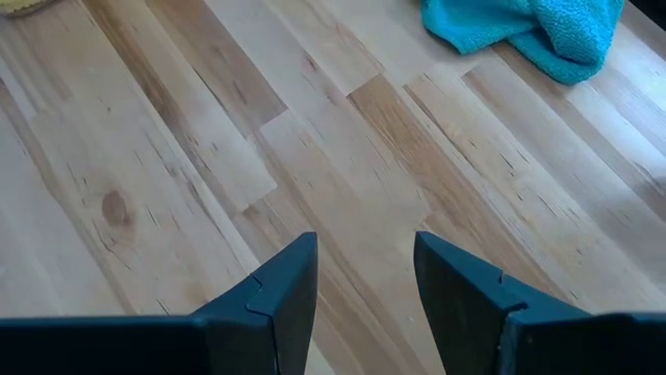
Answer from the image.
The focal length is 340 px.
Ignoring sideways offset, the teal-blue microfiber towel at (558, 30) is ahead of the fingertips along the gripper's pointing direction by 8.1 in.
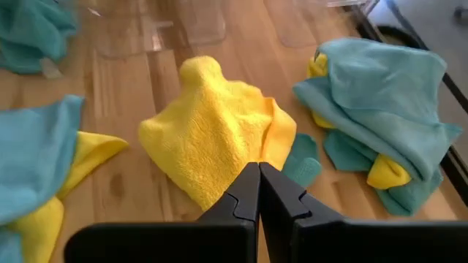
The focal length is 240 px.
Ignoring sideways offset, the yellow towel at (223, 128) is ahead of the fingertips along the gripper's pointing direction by 6.3 in.
